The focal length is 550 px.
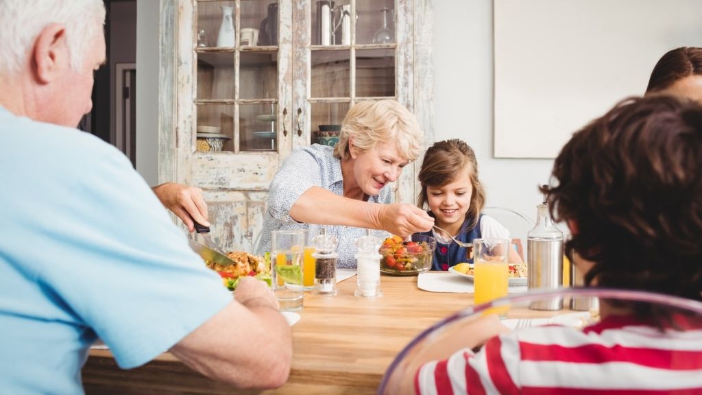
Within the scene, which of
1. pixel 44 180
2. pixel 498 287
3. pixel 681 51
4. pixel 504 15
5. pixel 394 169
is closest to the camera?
pixel 44 180

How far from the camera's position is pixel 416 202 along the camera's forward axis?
10.5 ft

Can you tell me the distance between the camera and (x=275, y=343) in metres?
0.80

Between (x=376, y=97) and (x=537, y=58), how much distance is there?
981 millimetres

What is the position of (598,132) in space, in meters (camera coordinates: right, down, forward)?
(0.27, -0.07, 0.59)

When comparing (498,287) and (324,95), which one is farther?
(324,95)

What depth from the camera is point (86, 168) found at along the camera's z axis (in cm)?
64

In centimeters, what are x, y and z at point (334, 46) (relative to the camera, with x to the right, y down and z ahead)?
(-10, -89, 325)

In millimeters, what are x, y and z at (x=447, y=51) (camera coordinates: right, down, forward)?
(585, -890, 3326)

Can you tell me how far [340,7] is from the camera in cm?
327

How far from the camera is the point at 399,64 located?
3197mm

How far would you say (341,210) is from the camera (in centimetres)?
187

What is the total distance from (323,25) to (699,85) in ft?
7.07

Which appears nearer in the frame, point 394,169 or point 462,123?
point 394,169

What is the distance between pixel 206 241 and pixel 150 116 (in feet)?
7.50

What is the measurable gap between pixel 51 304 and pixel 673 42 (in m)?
3.46

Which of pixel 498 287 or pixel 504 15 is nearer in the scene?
pixel 498 287

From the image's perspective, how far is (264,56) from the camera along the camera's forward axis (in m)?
3.35

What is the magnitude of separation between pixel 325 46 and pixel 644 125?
9.39 ft

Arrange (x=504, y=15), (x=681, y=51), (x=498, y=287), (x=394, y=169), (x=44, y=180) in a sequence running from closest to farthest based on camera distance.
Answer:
(x=44, y=180)
(x=498, y=287)
(x=681, y=51)
(x=394, y=169)
(x=504, y=15)

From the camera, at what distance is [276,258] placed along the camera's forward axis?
52.3 inches

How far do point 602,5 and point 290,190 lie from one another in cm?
233

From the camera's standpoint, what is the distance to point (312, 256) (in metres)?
1.45
